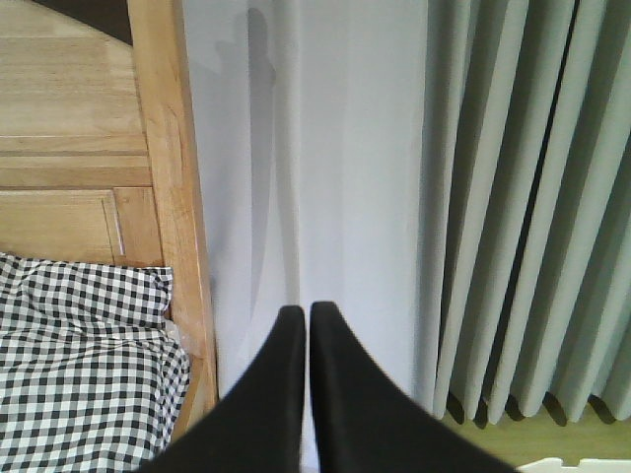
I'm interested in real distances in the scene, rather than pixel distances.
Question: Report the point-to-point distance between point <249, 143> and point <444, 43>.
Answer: 39.5 centimetres

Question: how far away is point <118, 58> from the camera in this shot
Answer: 71.4 centimetres

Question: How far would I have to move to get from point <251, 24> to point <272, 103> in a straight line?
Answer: 13.3 centimetres

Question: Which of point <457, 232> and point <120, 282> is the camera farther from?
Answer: point <457, 232>

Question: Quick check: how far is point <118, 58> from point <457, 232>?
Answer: 73.7 centimetres

